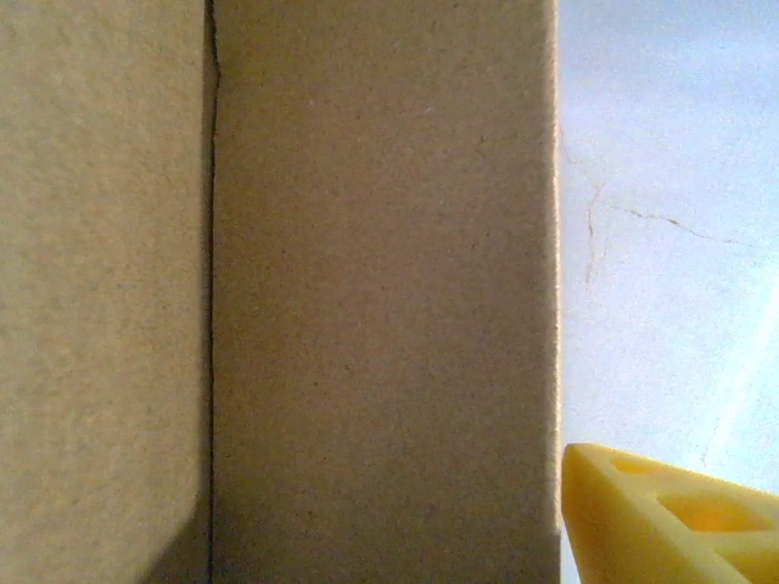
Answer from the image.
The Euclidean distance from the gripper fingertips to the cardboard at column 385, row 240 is 5.2 cm.
